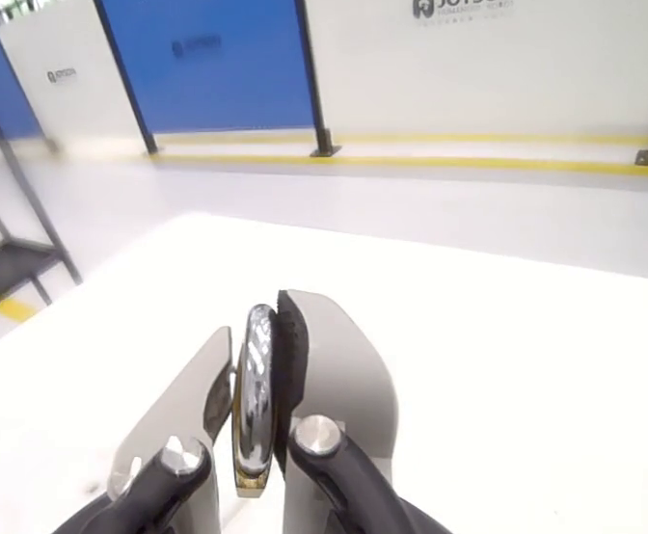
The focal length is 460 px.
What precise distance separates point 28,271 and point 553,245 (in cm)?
155.6

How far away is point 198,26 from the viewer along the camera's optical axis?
2.70 m

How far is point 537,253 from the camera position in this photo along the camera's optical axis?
5.095 ft

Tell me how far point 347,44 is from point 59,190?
7.550 feet

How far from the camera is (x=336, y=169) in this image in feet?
7.87

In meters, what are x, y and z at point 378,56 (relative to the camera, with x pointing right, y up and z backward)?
(0.234, 0.954, -2.309)

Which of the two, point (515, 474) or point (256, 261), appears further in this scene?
point (256, 261)

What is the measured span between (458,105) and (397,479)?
7.194 ft

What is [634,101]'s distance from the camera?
1.91 metres

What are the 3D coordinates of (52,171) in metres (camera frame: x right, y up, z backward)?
(-2.283, 0.817, -3.748)

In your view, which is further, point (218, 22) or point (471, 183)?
point (218, 22)

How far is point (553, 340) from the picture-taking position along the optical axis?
39.8 cm

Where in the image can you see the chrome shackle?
[254, 387]

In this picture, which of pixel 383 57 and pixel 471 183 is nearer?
pixel 471 183

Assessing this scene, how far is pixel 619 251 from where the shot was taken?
4.889ft

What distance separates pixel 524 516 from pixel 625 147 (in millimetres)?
2106

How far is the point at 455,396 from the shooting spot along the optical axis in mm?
362

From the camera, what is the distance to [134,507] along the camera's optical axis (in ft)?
0.24
